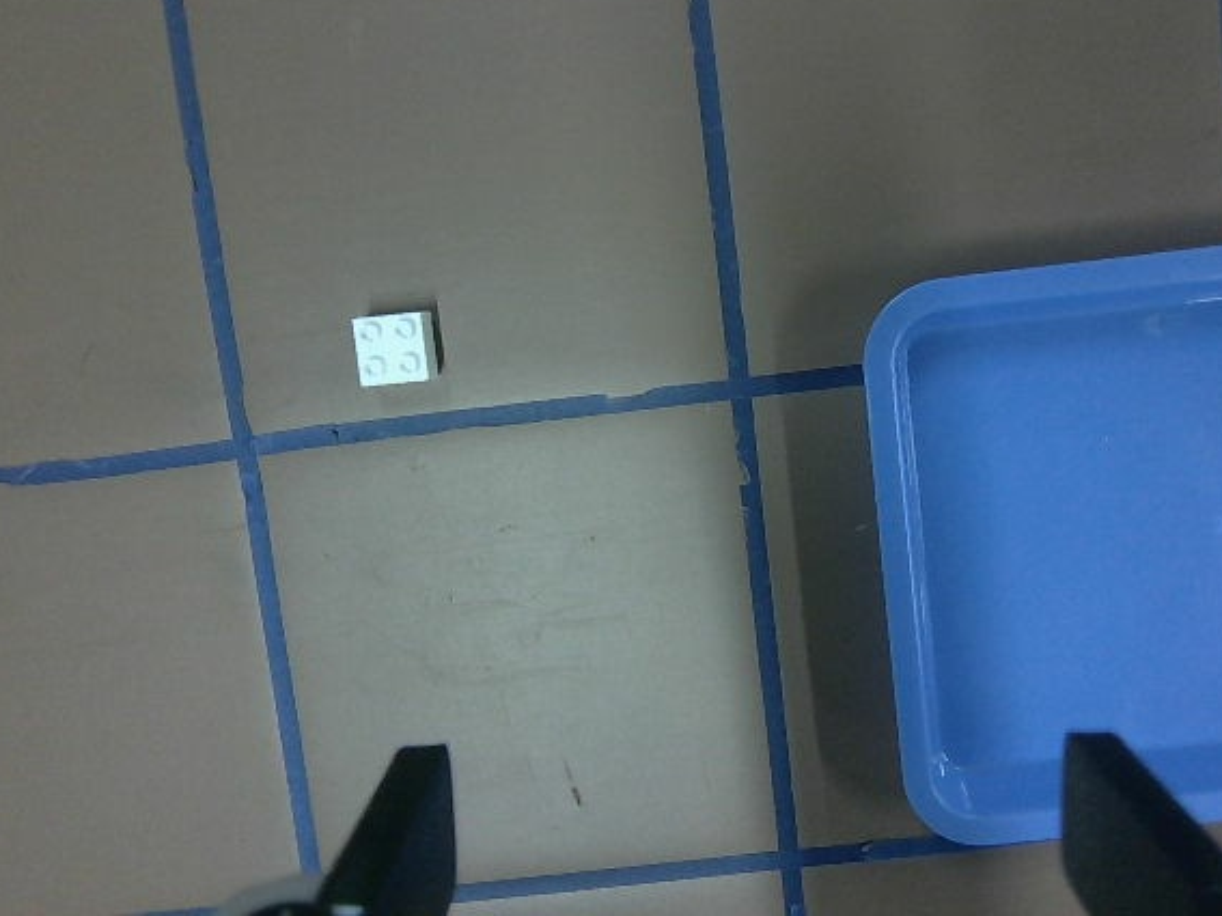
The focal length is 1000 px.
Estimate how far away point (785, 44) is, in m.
0.461
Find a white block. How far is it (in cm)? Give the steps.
Pixel: (395, 345)
Endpoints: (357, 353), (434, 344)
Span in the image = √((434 - 357)² + (353 - 344)²) = 78 px
Real span ≈ 3.5 cm
Depth = focal length × real span / span in the image = 1000 × 3.5 / 78 = 44.9 cm
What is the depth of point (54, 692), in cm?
50.0
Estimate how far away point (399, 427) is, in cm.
48.2
